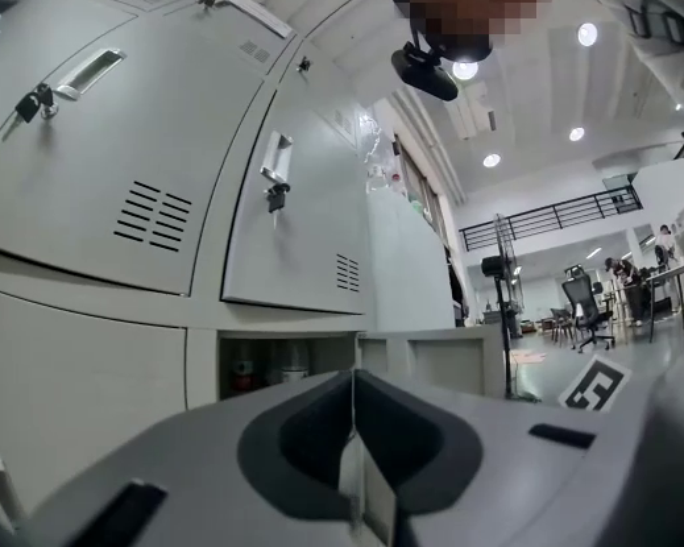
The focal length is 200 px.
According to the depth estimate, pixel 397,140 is 3.9 m from the camera.
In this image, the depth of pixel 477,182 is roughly 5.6 m.
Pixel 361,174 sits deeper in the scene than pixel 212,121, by 0.3 m.
